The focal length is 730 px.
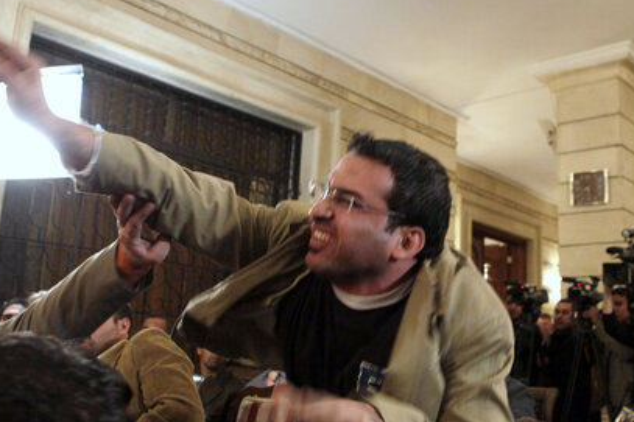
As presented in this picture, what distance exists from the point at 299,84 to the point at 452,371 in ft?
14.3

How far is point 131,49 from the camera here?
4.49m

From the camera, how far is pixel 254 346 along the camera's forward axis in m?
1.50

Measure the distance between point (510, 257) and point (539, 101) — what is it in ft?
13.0

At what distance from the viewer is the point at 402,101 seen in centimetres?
636

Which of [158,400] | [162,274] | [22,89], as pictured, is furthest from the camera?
[162,274]

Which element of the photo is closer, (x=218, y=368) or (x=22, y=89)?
(x=22, y=89)

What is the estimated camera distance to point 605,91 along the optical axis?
18.3 feet

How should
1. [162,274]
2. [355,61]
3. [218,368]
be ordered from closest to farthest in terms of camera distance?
[218,368] → [162,274] → [355,61]

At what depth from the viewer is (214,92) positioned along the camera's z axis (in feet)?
16.4

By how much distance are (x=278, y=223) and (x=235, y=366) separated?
196 cm

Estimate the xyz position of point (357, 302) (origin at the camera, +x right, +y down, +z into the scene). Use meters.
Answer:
(0.08, 0.18, 1.41)

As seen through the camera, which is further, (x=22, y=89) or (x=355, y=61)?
(x=355, y=61)

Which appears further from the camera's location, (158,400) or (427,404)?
(158,400)

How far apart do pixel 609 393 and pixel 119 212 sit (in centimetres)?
343

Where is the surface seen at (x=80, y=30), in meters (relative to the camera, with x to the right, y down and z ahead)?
(-1.34, -1.03, 4.23)

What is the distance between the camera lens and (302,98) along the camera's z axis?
218 inches

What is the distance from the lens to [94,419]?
58cm

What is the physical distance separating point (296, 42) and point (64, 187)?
2059 mm

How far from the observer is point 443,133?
679 cm

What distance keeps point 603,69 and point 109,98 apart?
145 inches

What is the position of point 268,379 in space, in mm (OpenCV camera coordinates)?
(-205, 725, 3187)

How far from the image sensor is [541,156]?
8852 mm
